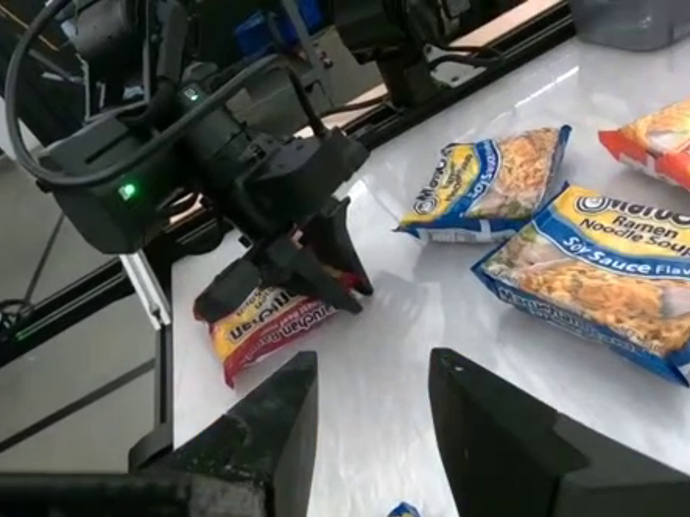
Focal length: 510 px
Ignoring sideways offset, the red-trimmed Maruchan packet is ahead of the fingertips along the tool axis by 25.7 cm.
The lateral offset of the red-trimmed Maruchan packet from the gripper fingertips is 5.1 cm left.
